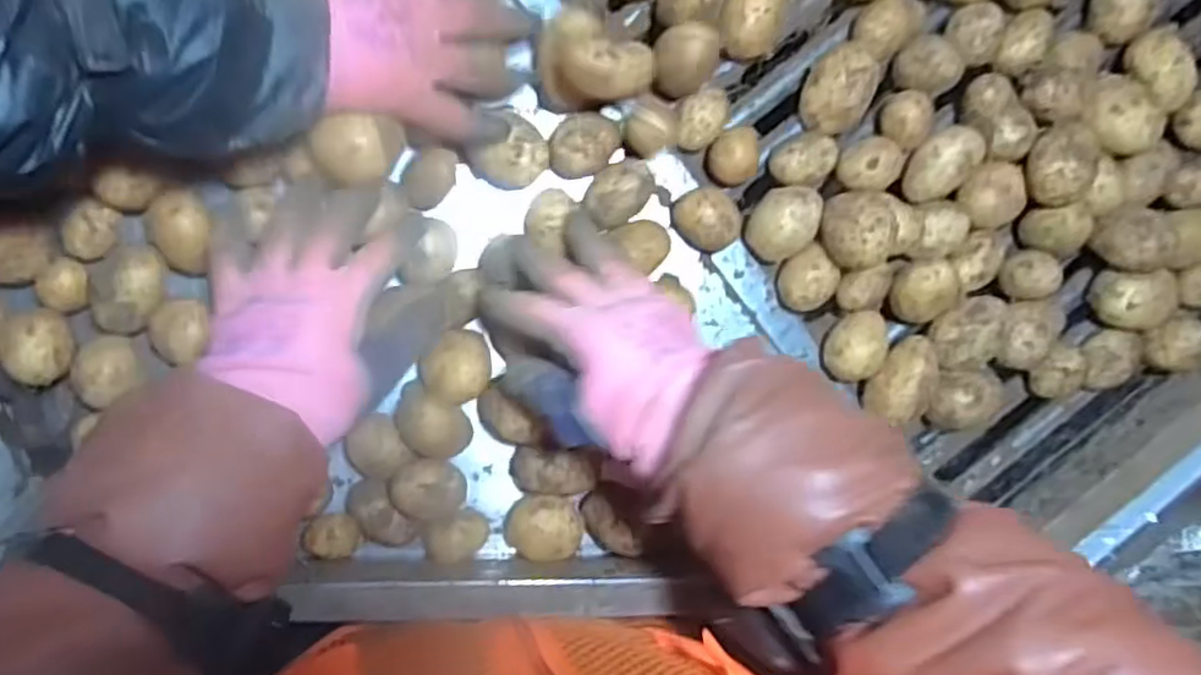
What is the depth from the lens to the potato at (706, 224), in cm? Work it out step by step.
Opposite edges: (671, 219), (742, 219)
Real size across the line of sight ≈ 4.7 cm
Size in pixels = 742 - 671 = 71 px
Focal length ≈ 790 px
Distance = focal length · real size / size in pixels = 790 · 4.7 / 71 = 52.3 cm
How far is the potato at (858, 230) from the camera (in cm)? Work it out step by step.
Opposite edges: (819, 230), (898, 230)
Real size across the line of sight ≈ 5.0 cm
Size in pixels = 898 - 819 = 79 px
Distance = focal length · real size / size in pixels = 790 · 5.0 / 79 = 50.0 cm
